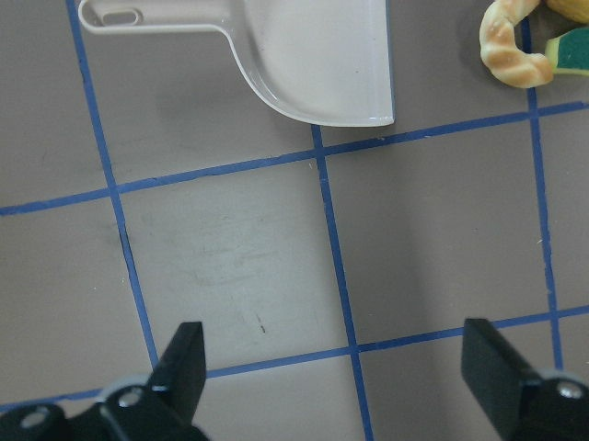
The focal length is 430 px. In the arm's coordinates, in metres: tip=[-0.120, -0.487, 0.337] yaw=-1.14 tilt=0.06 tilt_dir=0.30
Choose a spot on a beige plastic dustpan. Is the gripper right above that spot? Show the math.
Beige plastic dustpan: pixel (314, 57)
Going straight down, the gripper lands at: (316, 211)
Error right in the picture ~ -0.001 m
Error up in the picture ~ 0.166 m
Picture right, in the arm's axes = (cos(yaw), sin(yaw)) = (cos(-1.14), sin(-1.14)) = (0.418, -0.909)
Picture up, in the arm's axes = (-sin(yaw), cos(yaw)) = (0.909, 0.418)
Move = error right * picture right + error up * picture up = -0.001 * (0.418, -0.909) + 0.166 * (0.909, 0.418) = (0.150, 0.070) m
Target = tip + move = (-0.120, -0.487) + (0.150, 0.070) = (0.030, -0.417) m
Distance to move = sqrt(0.150**2 + 0.070**2) = 0.166 m
Lined up (within 0.02 m)? 0.166 >= 0.02, so no
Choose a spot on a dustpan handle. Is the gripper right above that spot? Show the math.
Dustpan handle: pixel (111, 17)
Going straight down, the gripper lands at: (316, 211)
Error right in the picture ~ -0.182 m
Error up in the picture ~ 0.187 m
Picture right, in the arm's axes = (cos(yaw), sin(yaw)) = (cos(-1.14), sin(-1.14)) = (0.418, -0.909)
Picture up, in the arm's axes = (-sin(yaw), cos(yaw)) = (0.909, 0.418)
Move = error right * picture right + error up * picture up = -0.182 * (0.418, -0.909) + 0.187 * (0.909, 0.418) = (0.094, 0.244) m
Target = tip + move = (-0.120, -0.487) + (0.094, 0.244) = (-0.026, -0.243) m
Distance to move = sqrt(0.094**2 + 0.244**2) = 0.261 m
Lined up (within 0.02 m)? 0.261 >= 0.02, so no
